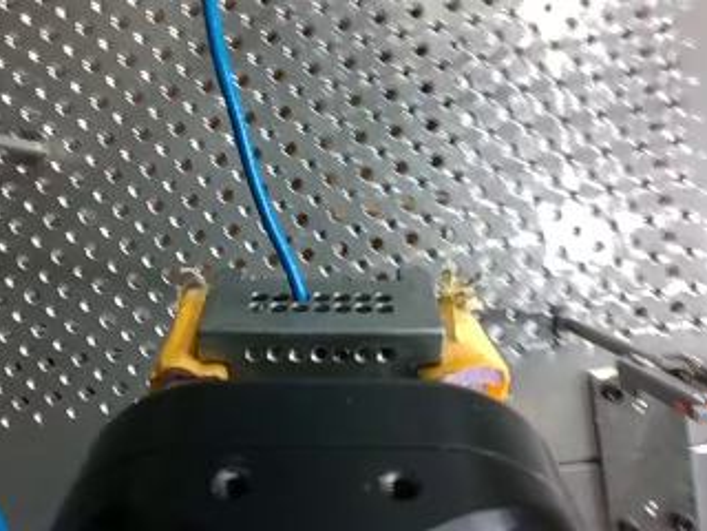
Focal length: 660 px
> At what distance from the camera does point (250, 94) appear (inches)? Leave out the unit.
14.4
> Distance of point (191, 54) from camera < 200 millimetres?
No
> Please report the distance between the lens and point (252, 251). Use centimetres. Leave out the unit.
37.4
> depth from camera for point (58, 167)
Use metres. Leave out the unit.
0.369
